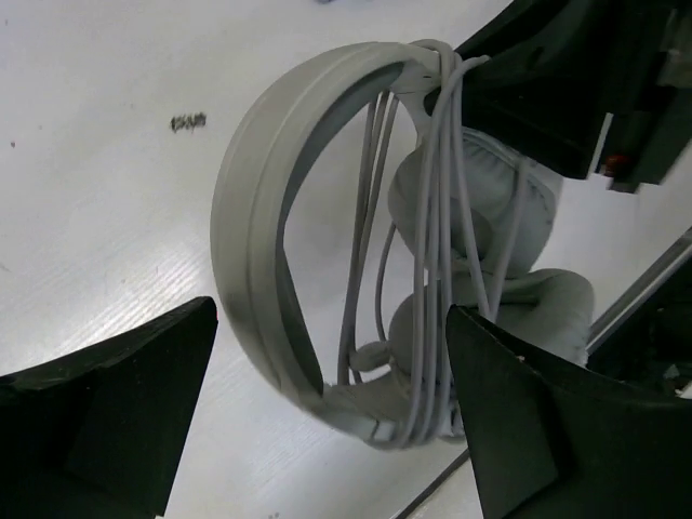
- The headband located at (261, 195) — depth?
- 5.4 in.
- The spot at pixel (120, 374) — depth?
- 3.5 in.
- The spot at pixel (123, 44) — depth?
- 12.8 in.
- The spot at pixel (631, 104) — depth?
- 5.3 in.
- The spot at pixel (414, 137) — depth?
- 15.1 in.
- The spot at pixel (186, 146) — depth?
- 13.3 in.
